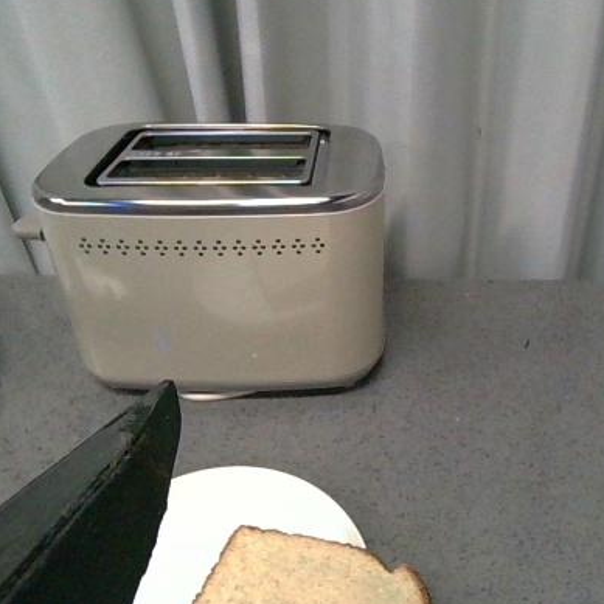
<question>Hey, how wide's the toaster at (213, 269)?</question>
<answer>0.236m.</answer>
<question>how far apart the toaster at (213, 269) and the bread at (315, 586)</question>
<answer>0.210m.</answer>
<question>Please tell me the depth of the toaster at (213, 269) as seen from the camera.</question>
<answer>0.429m.</answer>
